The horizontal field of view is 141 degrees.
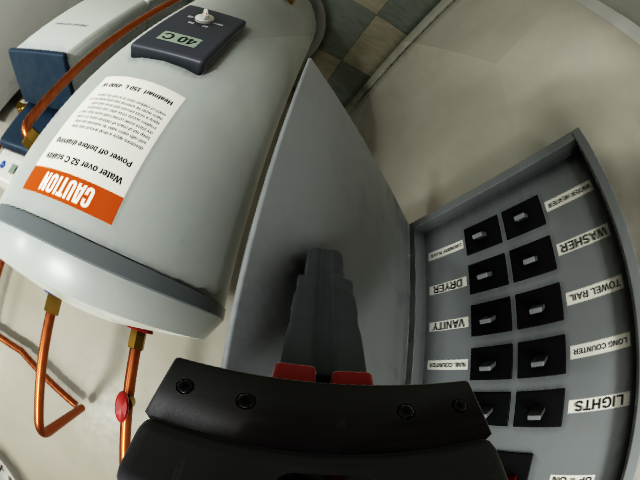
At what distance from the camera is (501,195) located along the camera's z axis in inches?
13.37

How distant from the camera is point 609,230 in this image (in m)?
0.168

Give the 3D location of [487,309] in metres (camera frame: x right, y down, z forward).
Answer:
(0.239, 0.099, 0.310)

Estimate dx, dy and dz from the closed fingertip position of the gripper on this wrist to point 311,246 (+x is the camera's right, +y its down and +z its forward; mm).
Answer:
(-9, -9, 12)

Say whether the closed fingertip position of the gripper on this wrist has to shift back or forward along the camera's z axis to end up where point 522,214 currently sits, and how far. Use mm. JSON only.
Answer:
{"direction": "forward", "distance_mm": 111}

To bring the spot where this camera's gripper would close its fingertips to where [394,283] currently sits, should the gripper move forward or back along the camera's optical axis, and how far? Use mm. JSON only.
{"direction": "forward", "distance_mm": 184}

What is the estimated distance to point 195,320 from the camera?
0.327 meters

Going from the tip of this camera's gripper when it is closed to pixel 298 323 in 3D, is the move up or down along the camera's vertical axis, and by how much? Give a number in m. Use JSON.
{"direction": "down", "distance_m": 0.018}

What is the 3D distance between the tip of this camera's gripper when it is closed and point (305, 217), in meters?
0.033

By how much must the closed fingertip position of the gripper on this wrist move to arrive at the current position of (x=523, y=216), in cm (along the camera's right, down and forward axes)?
(27.4, -4.5, 11.0)

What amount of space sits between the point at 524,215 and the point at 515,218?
0.015 meters

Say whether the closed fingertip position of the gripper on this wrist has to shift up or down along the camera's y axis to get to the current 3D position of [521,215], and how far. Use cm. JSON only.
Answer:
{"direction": "up", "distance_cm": 4.7}

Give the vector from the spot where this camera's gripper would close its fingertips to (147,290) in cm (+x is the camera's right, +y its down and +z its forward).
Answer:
(-19.9, 4.4, 8.0)

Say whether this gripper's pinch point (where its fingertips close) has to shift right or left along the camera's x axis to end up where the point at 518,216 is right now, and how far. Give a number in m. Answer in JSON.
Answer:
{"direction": "right", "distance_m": 0.270}

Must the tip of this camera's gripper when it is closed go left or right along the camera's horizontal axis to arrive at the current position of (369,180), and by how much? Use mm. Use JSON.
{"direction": "right", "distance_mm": 58}

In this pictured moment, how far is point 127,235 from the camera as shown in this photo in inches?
9.27

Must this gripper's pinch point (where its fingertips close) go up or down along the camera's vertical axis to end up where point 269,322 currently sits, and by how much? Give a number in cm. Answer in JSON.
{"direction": "down", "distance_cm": 3.1}

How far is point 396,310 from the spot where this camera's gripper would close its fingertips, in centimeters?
22.6
